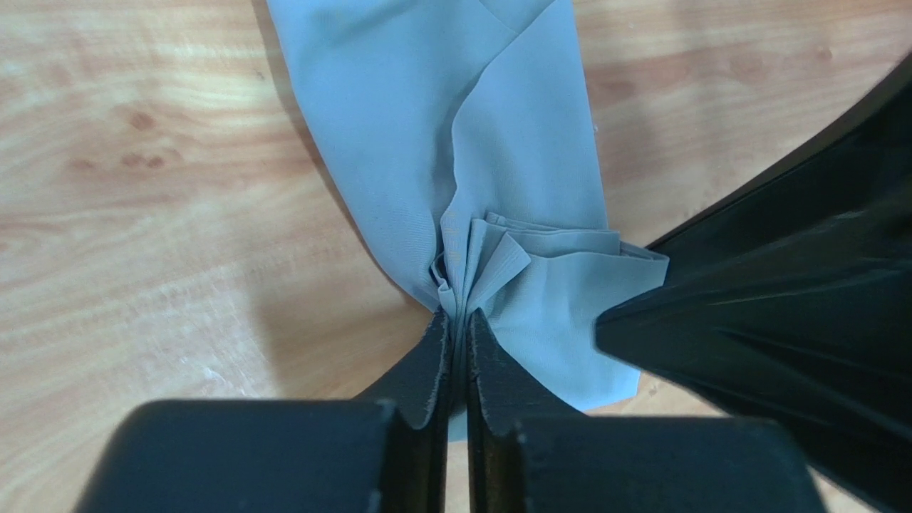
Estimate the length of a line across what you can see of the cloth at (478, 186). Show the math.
Physical size ≈ 8.7 cm
Edges: (361, 231), (594, 144)
Size in pixels = √((594 - 361)² + (231 - 144)²) = 249 px
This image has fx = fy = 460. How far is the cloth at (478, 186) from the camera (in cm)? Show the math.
Distance = focal length · physical size / size in pixels = 460 · 8.7 / 249 = 16.1 cm
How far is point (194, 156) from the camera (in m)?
0.131
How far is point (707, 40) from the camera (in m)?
0.190
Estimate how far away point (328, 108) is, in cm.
13.8
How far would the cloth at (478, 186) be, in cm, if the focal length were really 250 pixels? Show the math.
Distance = focal length · physical size / size in pixels = 250 · 8.7 / 249 = 8.7 cm
